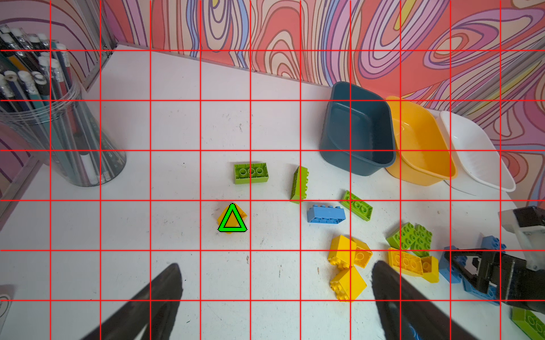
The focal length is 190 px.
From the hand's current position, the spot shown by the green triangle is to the left.
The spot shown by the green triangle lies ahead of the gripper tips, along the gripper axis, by 0.179 meters.
